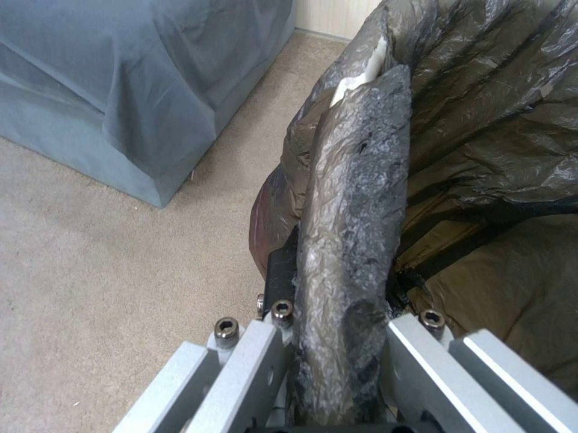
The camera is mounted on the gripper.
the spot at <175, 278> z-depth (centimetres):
57.5
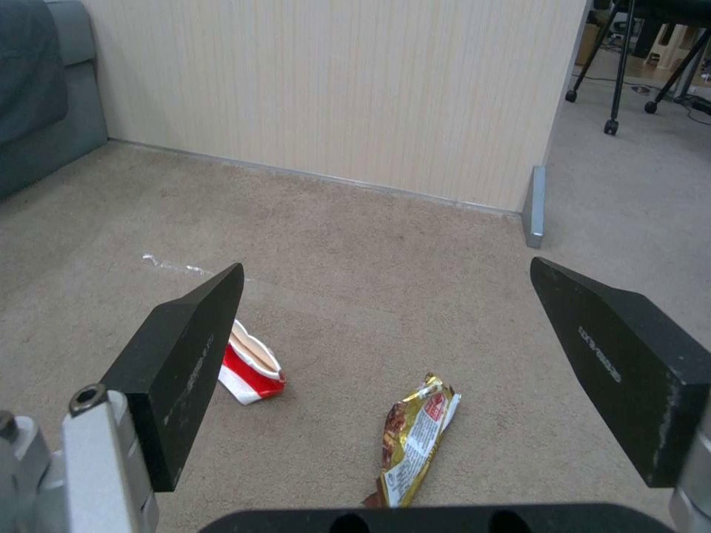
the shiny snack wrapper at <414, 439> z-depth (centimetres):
47.0
